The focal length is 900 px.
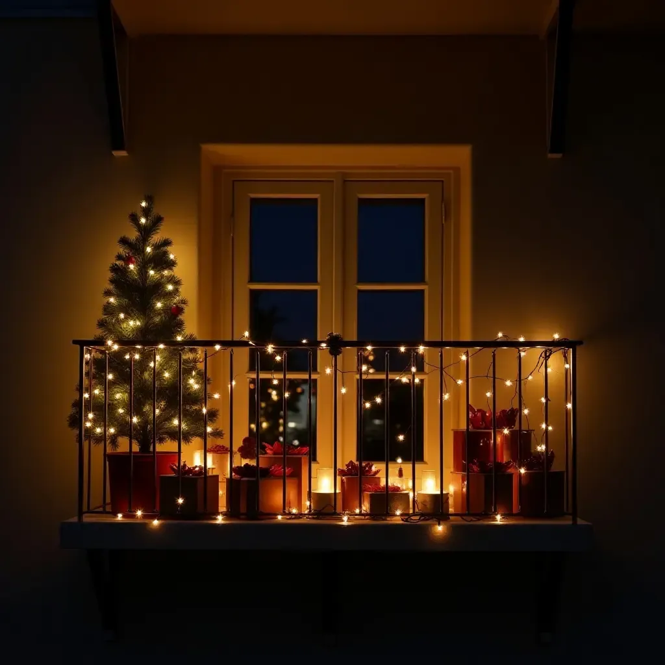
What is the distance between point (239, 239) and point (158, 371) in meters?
1.06

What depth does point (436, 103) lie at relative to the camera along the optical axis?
15.9 feet

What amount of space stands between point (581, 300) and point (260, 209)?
6.01 ft

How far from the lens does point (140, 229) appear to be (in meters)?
4.47

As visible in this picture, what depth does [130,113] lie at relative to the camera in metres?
4.84

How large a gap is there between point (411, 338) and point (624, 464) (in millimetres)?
1303

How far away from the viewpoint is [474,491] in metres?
4.19

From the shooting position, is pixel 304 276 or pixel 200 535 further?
pixel 304 276

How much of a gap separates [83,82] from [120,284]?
4.16 ft

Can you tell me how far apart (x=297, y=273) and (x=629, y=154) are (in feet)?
6.22

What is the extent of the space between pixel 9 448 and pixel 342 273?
6.57 ft

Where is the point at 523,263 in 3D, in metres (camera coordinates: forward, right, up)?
(4.75, 1.01, 0.36)

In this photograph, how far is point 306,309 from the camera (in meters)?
5.05

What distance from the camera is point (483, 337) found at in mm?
4703

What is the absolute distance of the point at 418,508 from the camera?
13.7 ft

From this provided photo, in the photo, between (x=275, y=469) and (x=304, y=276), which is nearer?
(x=275, y=469)

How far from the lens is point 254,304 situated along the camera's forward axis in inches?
200

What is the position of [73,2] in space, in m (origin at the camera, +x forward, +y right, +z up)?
(4.91, -1.41, 1.80)

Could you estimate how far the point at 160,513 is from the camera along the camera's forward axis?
4113 mm

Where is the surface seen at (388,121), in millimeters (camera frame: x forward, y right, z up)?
(4836, 298, 1136)
